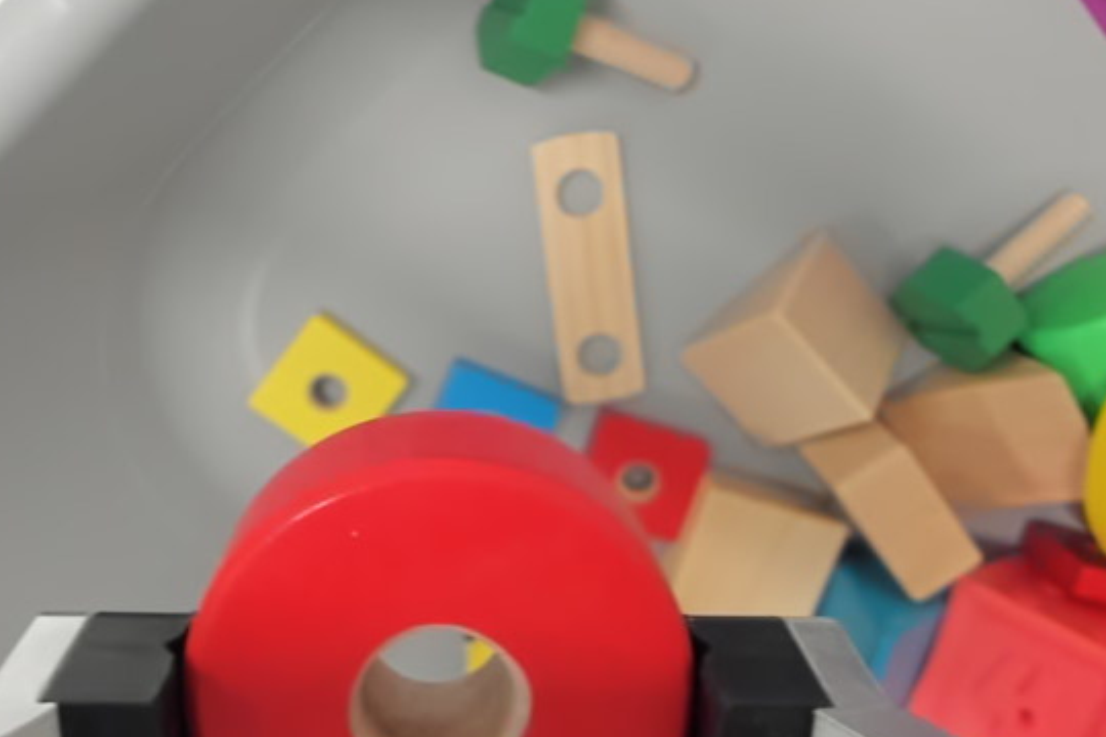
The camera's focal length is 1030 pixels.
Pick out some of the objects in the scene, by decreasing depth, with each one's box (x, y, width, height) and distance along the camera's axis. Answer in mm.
red square block: [588, 409, 123, 131], 328 mm
natural wooden block: [664, 473, 184, 143], 323 mm
yellow square block: [248, 313, 162, 133], 320 mm
blue wooden block: [436, 358, 125, 74], 317 mm
wooden plank with holes: [533, 133, 112, 270], 312 mm
natural wooden block: [883, 356, 207, 152], 305 mm
natural wooden block: [682, 233, 223, 213], 295 mm
blue wooden block: [817, 545, 129, 159], 293 mm
natural wooden block: [801, 422, 180, 178], 292 mm
green wooden piece: [891, 248, 135, 123], 288 mm

